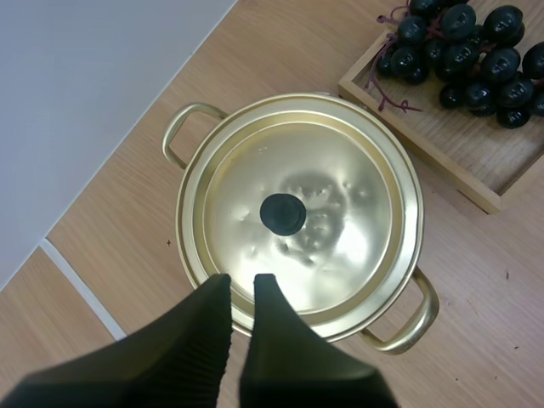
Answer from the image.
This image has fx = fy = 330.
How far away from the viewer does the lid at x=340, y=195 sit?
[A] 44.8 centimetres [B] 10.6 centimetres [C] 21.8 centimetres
[C]
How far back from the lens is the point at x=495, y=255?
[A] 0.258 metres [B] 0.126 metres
[A]
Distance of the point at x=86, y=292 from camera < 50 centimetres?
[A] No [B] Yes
[B]
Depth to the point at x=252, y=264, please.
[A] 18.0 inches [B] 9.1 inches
[B]
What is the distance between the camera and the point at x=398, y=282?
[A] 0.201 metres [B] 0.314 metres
[A]
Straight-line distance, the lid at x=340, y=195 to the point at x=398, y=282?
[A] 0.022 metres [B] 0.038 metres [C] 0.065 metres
[C]
